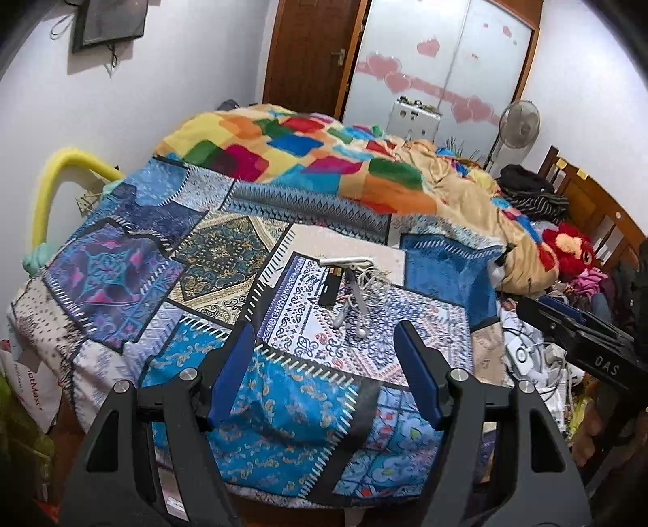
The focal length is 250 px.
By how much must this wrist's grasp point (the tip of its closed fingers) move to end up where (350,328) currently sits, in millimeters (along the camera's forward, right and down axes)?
(201, 36, 58)

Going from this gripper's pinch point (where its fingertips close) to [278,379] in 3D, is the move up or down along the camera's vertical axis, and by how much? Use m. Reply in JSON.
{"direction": "down", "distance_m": 0.104}

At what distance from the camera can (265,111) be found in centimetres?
88.4

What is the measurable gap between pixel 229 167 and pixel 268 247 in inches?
13.33

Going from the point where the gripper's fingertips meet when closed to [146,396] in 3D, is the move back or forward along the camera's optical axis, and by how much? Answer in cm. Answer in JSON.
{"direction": "back", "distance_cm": 6.9}

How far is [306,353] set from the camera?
0.972 feet

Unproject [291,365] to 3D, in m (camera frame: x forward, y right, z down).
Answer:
(0.281, -0.040, 0.126)

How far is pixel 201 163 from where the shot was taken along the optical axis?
0.582 metres

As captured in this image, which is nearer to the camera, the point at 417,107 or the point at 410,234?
the point at 410,234

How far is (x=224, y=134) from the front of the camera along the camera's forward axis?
0.619 m

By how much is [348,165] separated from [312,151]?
0.535 feet

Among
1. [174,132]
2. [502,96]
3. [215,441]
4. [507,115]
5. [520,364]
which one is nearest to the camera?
[215,441]

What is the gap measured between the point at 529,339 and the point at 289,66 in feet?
9.768

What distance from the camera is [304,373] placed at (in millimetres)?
277

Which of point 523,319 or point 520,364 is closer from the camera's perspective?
point 523,319

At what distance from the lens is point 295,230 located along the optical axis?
17.85 inches

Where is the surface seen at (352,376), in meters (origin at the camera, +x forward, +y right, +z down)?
(0.284, 0.035, 0.142)

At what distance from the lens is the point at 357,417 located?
0.247 m

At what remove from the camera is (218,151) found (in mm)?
598

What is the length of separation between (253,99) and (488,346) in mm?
3051

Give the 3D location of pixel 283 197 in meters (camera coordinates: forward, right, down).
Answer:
(0.556, -0.095, -0.148)

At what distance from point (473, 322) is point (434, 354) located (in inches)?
15.37

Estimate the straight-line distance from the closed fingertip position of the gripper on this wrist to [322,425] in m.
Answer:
0.184

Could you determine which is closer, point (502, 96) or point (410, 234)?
point (410, 234)

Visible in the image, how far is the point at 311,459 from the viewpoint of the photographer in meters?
0.242

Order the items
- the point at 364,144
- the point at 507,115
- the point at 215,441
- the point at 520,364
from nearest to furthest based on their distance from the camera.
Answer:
the point at 215,441, the point at 520,364, the point at 364,144, the point at 507,115

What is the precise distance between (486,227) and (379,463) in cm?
63.2
